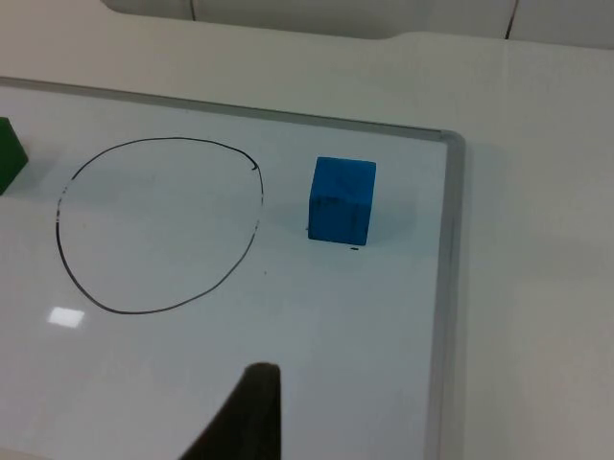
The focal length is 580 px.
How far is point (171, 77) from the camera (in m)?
0.652
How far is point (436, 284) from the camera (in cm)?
45.8
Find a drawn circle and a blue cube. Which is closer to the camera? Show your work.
Drawn circle: at (158, 219), depth ≈ 50.4 cm
Blue cube: at (342, 187), depth ≈ 45.5 cm
Comparison: 45.5 < 50.4
Closer: blue cube
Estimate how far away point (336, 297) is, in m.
0.449
